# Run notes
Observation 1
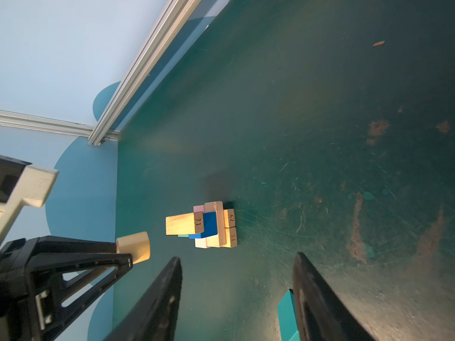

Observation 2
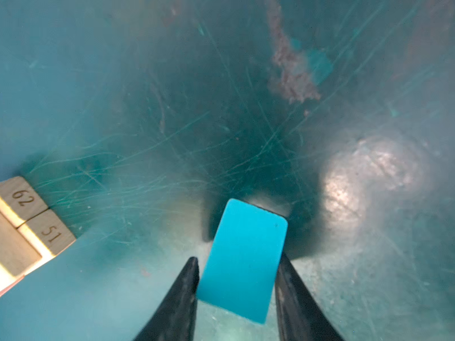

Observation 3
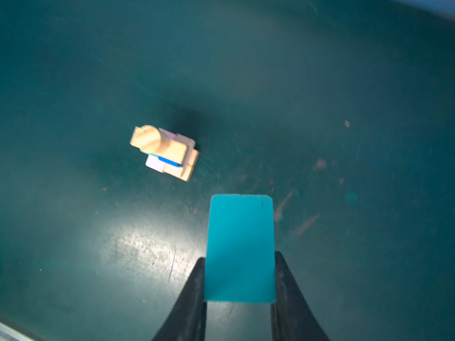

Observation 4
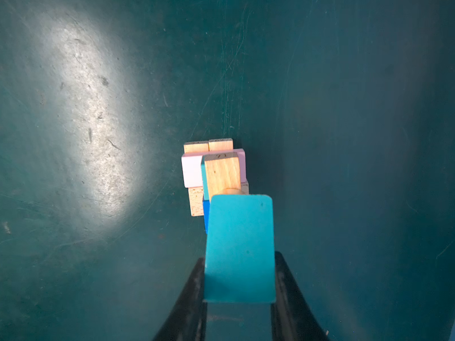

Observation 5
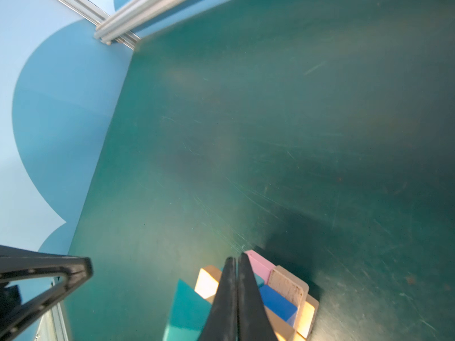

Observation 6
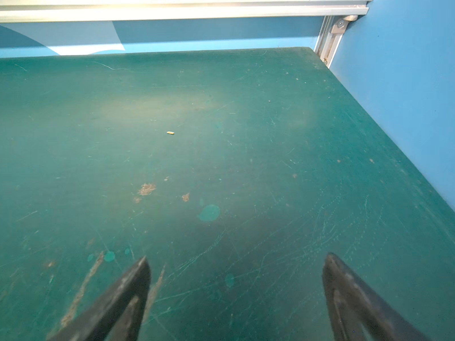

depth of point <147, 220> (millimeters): 178
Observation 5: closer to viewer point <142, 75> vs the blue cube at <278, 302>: blue cube at <278, 302>
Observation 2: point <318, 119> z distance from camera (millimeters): 72
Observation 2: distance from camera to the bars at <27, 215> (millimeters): 116
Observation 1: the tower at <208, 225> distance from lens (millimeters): 273
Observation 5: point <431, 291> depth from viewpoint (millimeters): 130
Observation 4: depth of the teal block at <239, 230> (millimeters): 86
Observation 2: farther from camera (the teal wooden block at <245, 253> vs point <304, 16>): teal wooden block at <245, 253>
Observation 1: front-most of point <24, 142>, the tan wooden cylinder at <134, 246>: tan wooden cylinder at <134, 246>
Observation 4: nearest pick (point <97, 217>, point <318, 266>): point <97, 217>
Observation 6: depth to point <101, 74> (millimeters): 309
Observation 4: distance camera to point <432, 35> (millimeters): 187
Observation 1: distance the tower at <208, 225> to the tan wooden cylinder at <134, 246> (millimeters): 96
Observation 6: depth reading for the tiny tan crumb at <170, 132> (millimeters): 238
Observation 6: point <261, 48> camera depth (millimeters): 388
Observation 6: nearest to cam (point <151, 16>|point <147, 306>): point <147, 306>
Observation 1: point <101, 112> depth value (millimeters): 667
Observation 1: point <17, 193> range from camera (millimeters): 153
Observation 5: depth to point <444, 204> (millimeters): 131
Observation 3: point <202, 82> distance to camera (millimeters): 326
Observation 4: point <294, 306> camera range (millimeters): 67
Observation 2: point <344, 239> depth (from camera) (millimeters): 89
